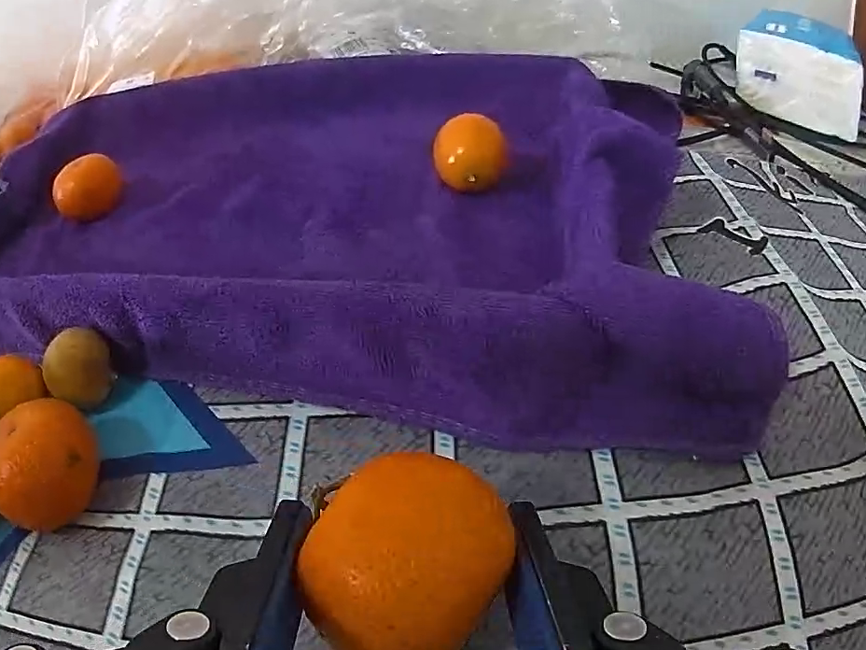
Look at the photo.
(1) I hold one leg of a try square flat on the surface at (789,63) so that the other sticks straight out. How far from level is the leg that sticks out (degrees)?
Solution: roughly 4 deg
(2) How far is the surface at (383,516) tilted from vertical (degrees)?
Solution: roughly 86 deg
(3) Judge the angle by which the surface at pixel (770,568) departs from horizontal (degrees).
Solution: roughly 0 deg
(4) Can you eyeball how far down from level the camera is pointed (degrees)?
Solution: roughly 43 deg
